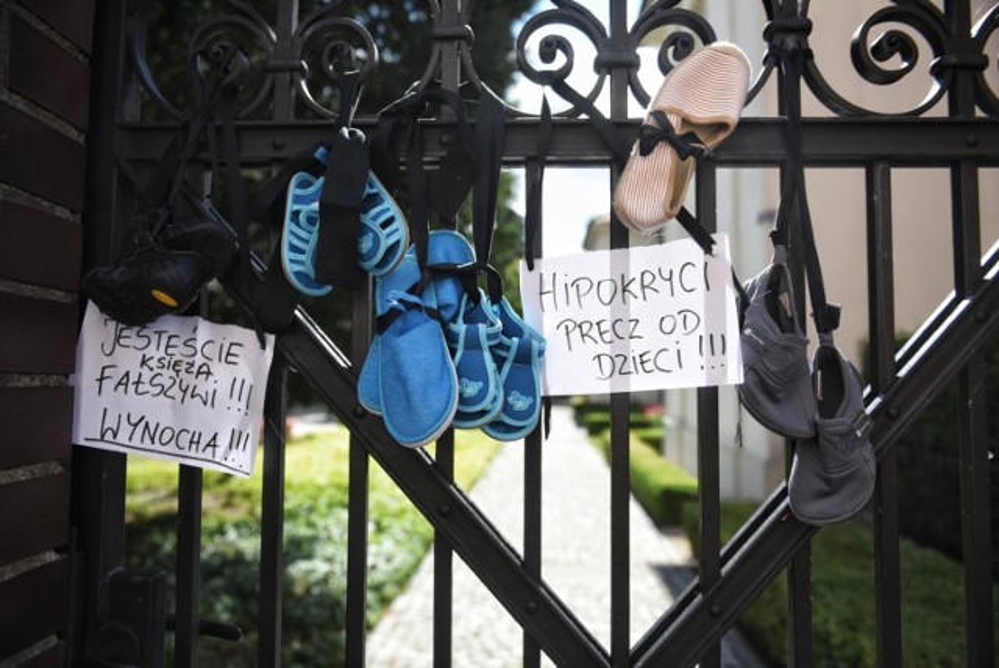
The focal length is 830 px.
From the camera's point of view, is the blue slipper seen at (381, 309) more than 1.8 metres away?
Nope
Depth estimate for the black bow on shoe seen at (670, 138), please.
Close to 1.018 metres.
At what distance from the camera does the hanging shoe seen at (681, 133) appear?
Its depth is about 1.044 metres.
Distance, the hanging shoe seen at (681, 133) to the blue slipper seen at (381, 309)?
It's about 0.438 metres.
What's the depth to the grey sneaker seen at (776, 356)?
Depth: 1.024 metres.
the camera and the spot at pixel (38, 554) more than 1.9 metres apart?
Nope
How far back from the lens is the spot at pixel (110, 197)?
Depth: 1.142 metres.
